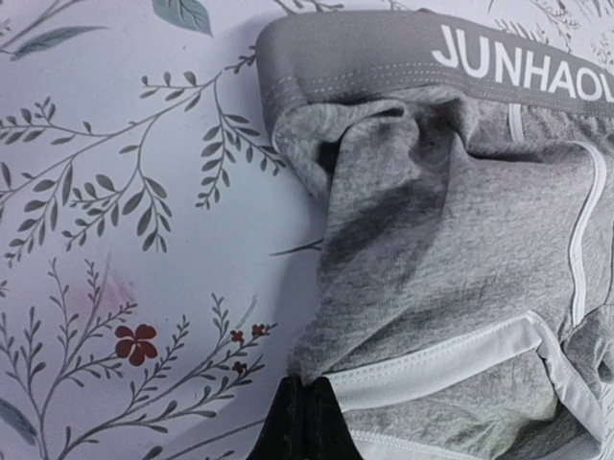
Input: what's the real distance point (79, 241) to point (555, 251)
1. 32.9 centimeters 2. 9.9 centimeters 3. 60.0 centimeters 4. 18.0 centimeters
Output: 4. 18.0 centimeters
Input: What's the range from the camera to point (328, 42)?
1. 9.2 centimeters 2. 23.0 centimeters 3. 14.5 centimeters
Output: 1. 9.2 centimeters
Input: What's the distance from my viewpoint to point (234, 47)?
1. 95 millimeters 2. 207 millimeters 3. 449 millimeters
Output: 1. 95 millimeters
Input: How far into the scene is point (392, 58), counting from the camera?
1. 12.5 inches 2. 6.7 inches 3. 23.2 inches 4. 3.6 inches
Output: 4. 3.6 inches
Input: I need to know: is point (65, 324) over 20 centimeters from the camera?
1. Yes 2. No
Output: 2. No
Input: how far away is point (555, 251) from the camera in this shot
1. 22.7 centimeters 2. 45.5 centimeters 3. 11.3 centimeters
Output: 3. 11.3 centimeters
